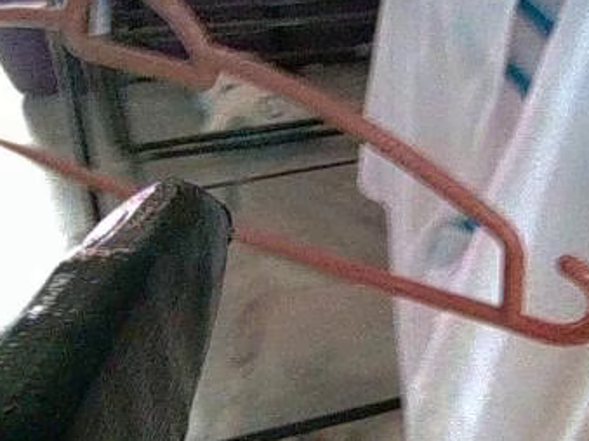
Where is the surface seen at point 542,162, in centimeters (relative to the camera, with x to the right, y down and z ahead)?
(11.0, -2.6, 29.9)

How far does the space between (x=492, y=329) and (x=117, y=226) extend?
300 mm

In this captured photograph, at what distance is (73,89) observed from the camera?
0.752m

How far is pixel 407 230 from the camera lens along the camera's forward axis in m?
0.476

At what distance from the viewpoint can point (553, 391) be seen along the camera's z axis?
339 millimetres

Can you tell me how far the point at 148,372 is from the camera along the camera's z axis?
0.077 meters

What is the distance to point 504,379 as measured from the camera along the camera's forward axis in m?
0.357

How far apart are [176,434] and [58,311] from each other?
0.087 feet

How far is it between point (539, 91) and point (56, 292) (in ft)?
0.875

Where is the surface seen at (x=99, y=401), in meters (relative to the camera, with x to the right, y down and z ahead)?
(-0.017, 0.016, 0.067)

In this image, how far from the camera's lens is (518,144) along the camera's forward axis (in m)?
0.311

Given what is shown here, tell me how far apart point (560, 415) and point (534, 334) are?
0.063 metres

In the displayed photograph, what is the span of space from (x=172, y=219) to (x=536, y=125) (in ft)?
0.819

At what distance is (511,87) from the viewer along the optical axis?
33.2 centimetres

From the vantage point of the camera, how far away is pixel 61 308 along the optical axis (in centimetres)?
7.1

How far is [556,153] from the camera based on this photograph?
0.293 metres

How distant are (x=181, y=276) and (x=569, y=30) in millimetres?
250

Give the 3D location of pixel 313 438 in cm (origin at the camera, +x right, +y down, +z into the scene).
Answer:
(2.7, 28.5, 93.5)
